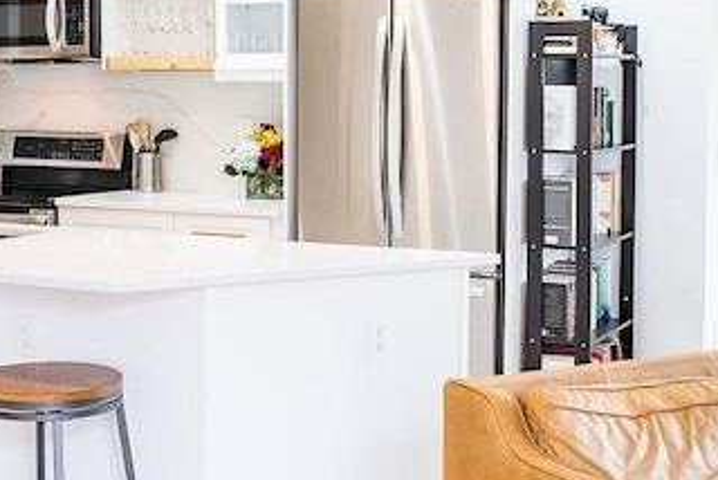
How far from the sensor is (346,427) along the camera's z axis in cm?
390

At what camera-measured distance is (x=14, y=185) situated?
667cm

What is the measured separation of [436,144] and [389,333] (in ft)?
4.32

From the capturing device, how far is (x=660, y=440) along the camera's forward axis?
316cm

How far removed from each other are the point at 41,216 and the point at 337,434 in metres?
2.51

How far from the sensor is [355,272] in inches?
151

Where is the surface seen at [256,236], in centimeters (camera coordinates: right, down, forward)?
(-41, -1, 559)

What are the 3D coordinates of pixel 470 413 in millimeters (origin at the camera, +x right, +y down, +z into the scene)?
(242, 382, 3125)

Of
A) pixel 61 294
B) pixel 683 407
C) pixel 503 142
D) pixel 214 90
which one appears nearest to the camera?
pixel 683 407

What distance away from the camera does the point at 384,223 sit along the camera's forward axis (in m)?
5.20

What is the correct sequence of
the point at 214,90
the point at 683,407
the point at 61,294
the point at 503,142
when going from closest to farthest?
the point at 683,407, the point at 61,294, the point at 503,142, the point at 214,90

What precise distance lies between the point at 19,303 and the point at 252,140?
7.23 feet

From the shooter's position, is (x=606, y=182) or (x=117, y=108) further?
(x=117, y=108)

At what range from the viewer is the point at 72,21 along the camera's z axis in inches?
239

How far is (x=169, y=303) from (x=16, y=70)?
3.41m

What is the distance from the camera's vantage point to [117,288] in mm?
3433

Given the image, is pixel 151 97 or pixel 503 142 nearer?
pixel 503 142

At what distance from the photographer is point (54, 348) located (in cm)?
386

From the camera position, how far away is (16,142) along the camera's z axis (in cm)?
665

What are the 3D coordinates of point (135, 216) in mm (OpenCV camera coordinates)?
(-941, -98, 5820)

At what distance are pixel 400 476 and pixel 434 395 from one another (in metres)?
0.25

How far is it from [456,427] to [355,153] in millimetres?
2207

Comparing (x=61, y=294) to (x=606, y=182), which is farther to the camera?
(x=606, y=182)
